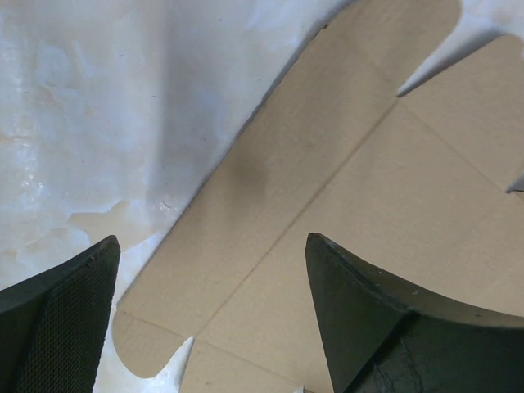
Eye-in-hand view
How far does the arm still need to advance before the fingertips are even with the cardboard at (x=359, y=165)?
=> 4.4 cm
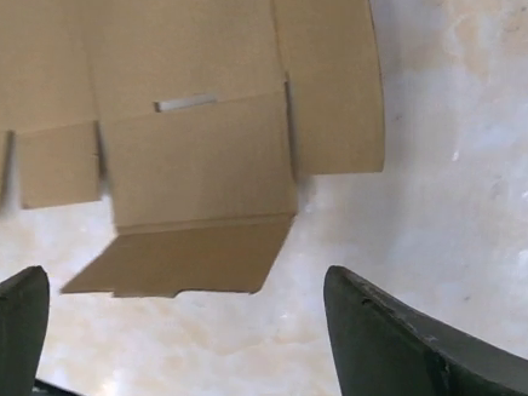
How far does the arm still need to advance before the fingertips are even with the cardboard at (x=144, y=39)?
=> 12.7 cm
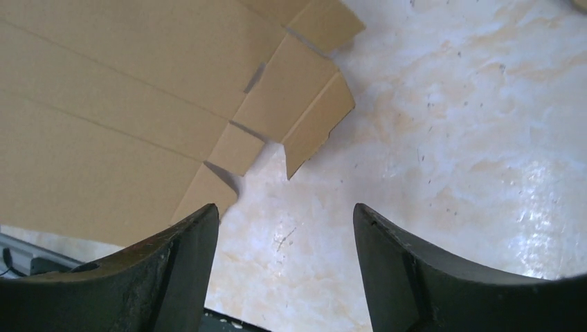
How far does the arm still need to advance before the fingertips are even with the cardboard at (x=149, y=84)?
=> 11.8 cm
